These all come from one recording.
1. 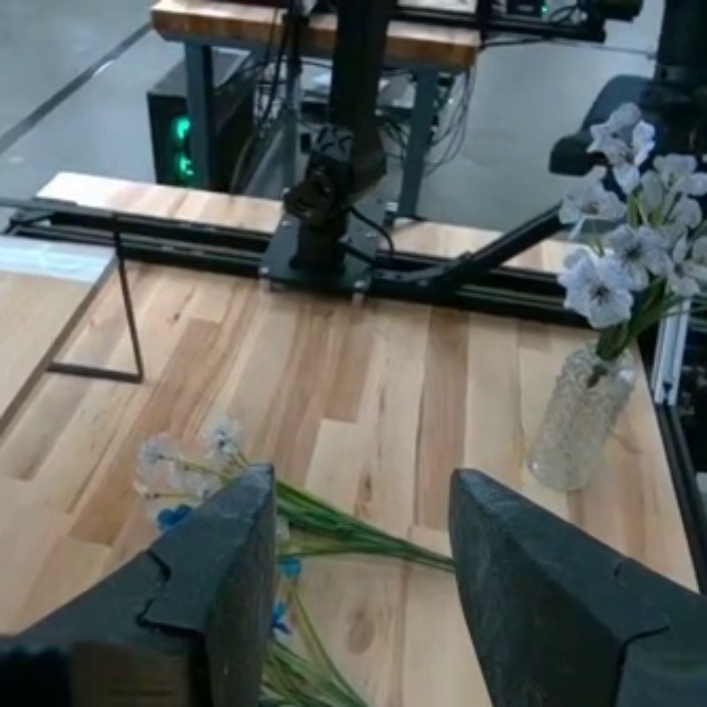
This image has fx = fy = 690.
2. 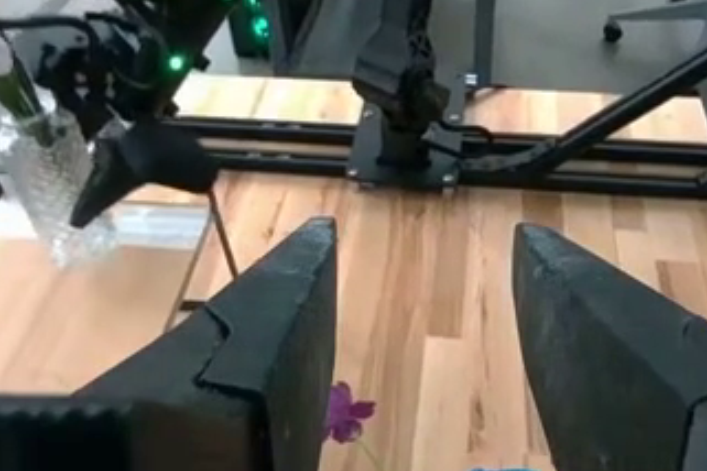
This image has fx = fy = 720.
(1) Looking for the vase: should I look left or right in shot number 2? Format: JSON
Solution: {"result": "left"}
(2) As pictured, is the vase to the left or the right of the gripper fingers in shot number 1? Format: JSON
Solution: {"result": "right"}
